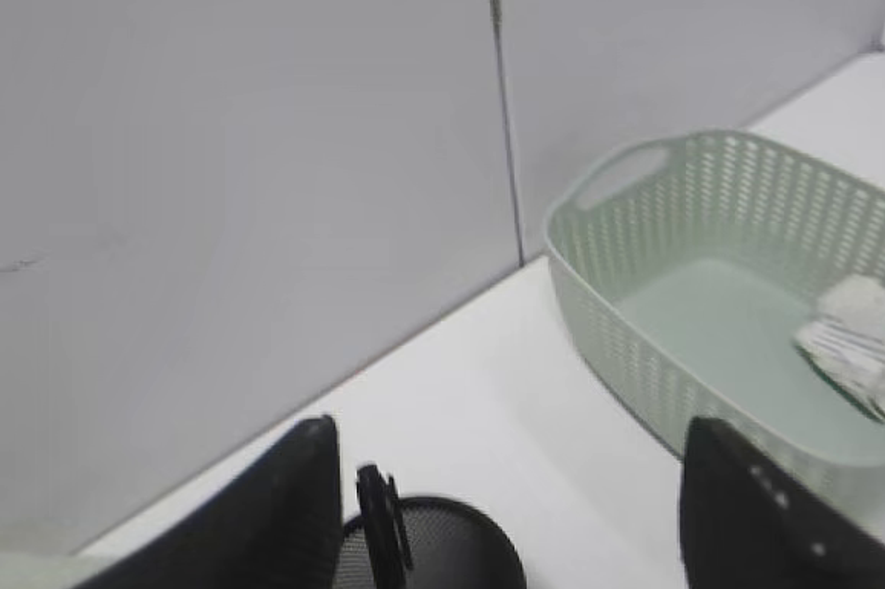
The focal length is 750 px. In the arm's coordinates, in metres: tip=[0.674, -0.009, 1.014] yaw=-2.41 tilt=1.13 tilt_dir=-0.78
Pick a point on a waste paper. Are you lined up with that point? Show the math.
Waste paper: pixel (875, 352)
Spot straight below the gripper: below the image
Error right in the image ≈ 0.168 m
Error up in the image ≈ 0.185 m
Image right, in the arm's axes = (cos(yaw), sin(yaw)) = (cos(-2.41), sin(-2.41)) = (-0.744, -0.668)
Image up, in the arm's axes = (-sin(yaw), cos(yaw)) = (0.668, -0.744)
Move = error right * image right + error up * image up = 0.168 * (-0.744, -0.668) + 0.185 * (0.668, -0.744) = (-0.001, -0.250) m
Goal = tip + move = (0.674, -0.009) + (-0.001, -0.250) = (0.673, -0.259) m
Distance to move = sqrt((-0.001)^2 + (-0.250)^2) = 0.250 m
Lined up (within 0.02 m)? 0.250 >= 0.02, so no
